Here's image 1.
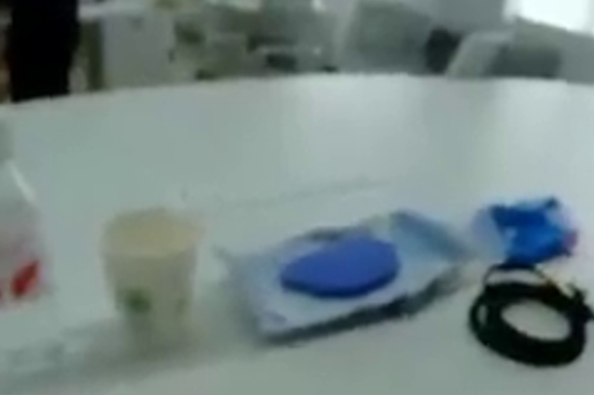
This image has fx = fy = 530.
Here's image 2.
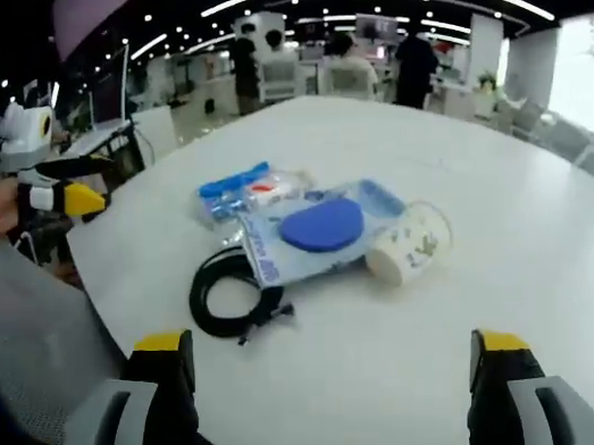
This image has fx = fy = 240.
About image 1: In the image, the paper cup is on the left.
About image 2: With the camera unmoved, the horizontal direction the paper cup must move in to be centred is left.
